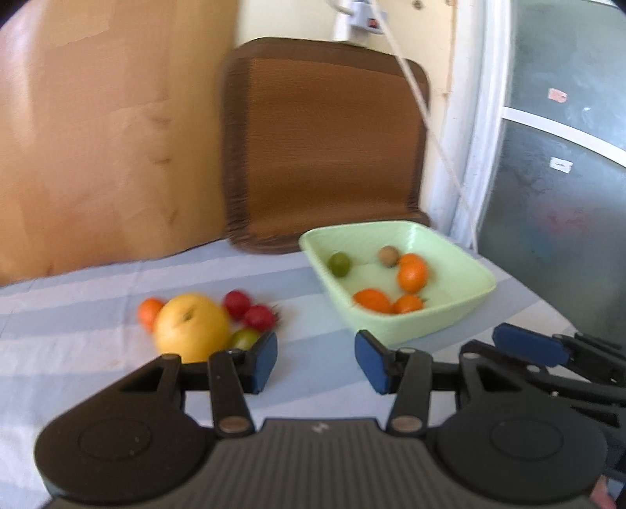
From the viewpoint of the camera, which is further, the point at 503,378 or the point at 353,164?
the point at 353,164

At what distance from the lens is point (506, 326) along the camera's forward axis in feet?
0.468

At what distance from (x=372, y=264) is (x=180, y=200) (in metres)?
0.281

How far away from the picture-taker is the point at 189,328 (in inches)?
7.71

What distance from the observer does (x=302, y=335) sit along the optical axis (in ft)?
0.883

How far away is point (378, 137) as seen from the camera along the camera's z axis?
462mm

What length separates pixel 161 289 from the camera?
31.5cm

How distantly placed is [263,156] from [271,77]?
0.120 m

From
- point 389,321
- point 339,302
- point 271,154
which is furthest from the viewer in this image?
point 271,154

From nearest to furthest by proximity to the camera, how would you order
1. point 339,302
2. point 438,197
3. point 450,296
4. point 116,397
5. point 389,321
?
point 116,397, point 389,321, point 339,302, point 450,296, point 438,197

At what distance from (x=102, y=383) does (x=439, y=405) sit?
28.8 cm

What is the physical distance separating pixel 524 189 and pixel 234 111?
490mm

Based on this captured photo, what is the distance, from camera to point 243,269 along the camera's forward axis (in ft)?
1.202

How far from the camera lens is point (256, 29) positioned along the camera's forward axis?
301mm

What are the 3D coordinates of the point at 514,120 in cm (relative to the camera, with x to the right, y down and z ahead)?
(34.7, -26.6, 38.6)

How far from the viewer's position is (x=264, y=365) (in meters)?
0.111

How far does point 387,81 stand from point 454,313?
15.21 inches

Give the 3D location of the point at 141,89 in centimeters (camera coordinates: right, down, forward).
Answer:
(-23.2, -23.2, 26.8)

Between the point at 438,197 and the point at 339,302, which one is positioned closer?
the point at 339,302

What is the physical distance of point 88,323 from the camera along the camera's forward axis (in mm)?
246

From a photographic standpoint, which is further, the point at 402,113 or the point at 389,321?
the point at 402,113

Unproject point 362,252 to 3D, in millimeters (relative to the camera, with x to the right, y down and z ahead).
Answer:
(53, -22, 374)
